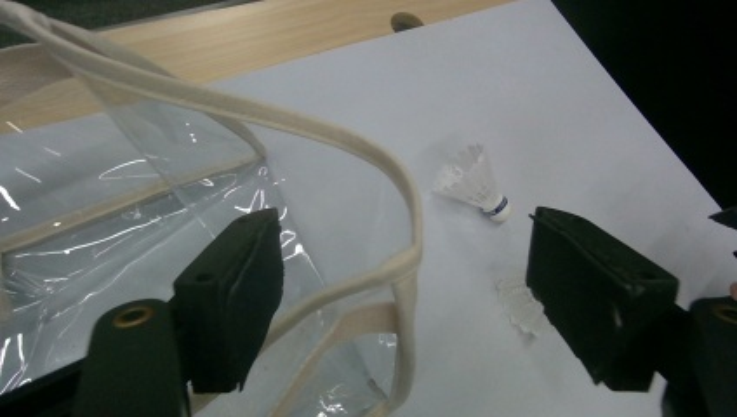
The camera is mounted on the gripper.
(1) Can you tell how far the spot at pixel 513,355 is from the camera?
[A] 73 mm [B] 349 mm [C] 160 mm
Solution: B
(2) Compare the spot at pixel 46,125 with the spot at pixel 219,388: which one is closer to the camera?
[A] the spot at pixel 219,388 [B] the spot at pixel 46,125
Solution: A
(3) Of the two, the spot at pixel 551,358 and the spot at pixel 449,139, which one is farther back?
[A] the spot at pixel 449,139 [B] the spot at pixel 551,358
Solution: A
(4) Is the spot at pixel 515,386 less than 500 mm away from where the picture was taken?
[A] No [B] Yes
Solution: B
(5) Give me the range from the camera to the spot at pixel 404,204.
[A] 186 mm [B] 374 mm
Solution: B
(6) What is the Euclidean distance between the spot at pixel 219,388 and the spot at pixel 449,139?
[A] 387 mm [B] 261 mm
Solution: A
